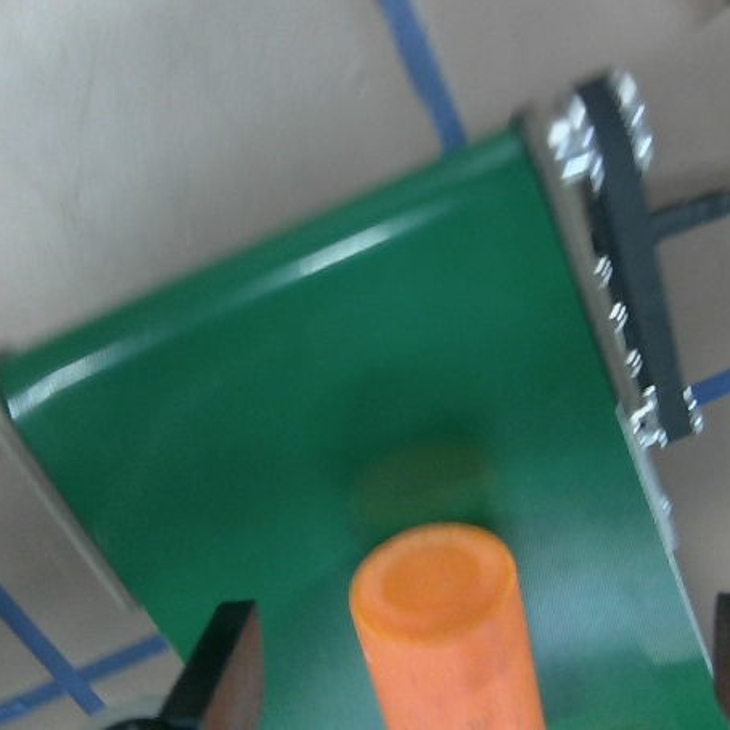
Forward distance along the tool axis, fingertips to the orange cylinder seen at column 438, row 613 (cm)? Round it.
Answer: 3 centimetres.
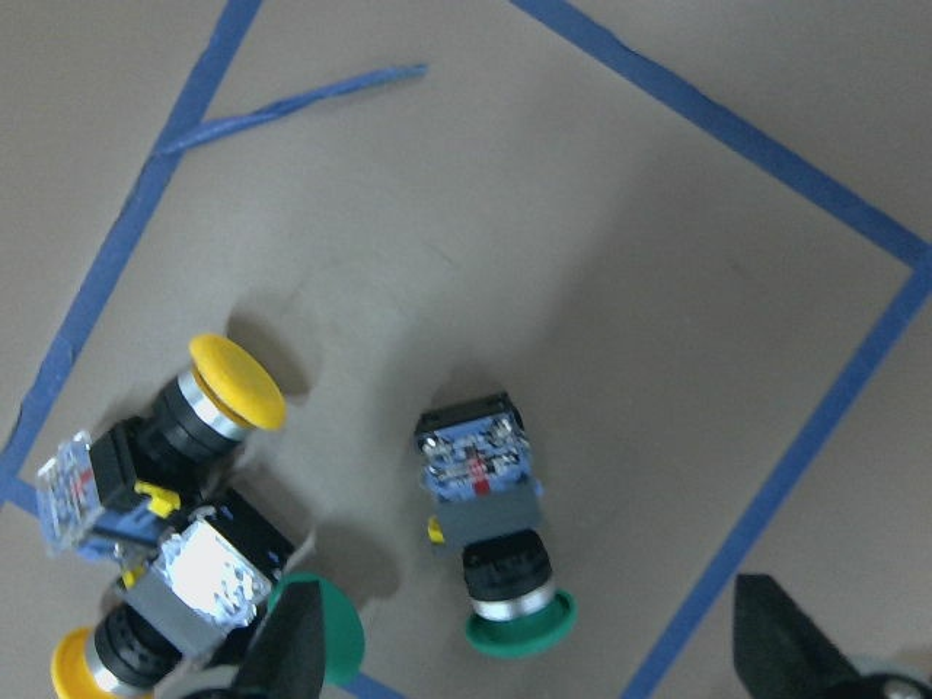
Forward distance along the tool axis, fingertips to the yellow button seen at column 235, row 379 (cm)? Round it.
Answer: 5 centimetres.
